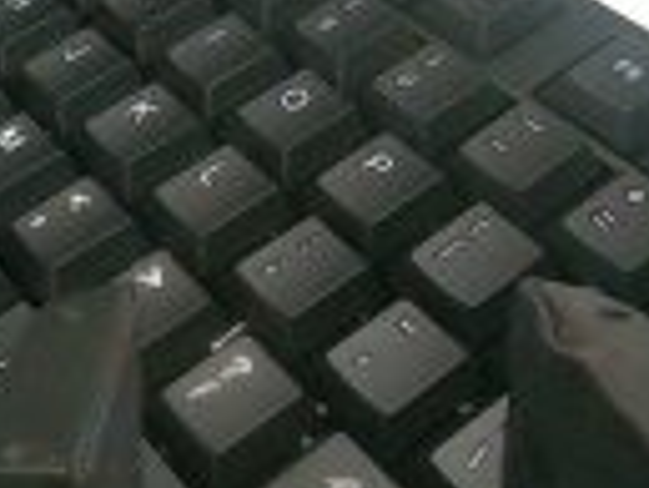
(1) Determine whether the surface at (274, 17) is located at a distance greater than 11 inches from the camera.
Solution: no
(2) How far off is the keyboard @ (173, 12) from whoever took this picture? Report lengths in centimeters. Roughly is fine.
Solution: It's 18 centimeters away.
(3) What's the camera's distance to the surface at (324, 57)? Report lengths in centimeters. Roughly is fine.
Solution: Maybe 18 centimeters.
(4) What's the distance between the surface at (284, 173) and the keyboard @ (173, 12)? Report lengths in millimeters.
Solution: That's roughly 41 millimeters.
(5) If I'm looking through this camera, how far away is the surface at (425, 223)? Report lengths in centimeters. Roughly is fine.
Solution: Looks like 16 centimeters.
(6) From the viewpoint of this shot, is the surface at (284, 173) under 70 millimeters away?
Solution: no
